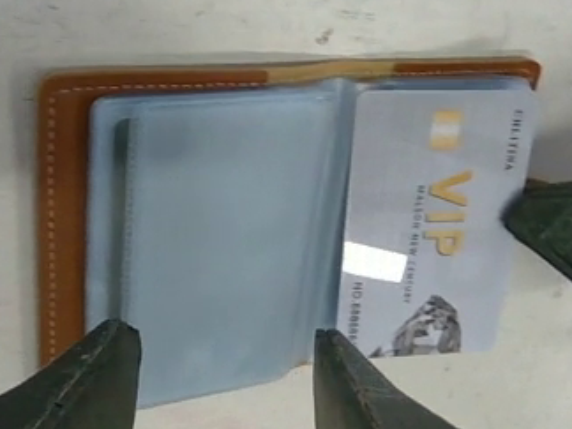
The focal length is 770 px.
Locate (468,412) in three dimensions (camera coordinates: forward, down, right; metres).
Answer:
(0.331, 0.086, 0.079)

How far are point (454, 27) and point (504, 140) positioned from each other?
0.037 metres

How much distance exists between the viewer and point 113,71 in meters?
0.180

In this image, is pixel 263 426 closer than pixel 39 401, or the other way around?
pixel 39 401

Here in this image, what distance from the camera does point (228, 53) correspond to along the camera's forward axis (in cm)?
19.5

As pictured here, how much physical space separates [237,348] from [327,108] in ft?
0.250

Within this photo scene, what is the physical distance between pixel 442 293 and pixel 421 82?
7.6 cm

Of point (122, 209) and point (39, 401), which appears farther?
point (122, 209)

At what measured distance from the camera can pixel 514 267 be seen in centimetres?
30.0

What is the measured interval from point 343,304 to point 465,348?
0.205 feet

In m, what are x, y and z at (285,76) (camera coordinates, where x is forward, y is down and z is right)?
(0.203, -0.036, 0.000)

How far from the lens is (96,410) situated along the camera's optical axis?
11.3 centimetres

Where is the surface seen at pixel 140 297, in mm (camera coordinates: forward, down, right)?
(202, 22, -39)

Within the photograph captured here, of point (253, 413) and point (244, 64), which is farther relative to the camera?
point (253, 413)

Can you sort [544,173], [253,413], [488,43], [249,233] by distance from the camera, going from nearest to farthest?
[249,233] → [488,43] → [253,413] → [544,173]

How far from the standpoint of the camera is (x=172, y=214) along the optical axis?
19.7cm

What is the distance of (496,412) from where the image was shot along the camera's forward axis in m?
0.342

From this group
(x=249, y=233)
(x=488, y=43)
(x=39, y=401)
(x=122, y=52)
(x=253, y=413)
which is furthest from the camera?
(x=253, y=413)

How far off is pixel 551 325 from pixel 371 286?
0.127m

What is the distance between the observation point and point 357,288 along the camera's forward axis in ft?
0.794

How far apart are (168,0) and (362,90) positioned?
6.0 cm

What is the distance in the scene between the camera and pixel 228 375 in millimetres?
231

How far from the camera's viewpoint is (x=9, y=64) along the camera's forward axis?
0.553 feet
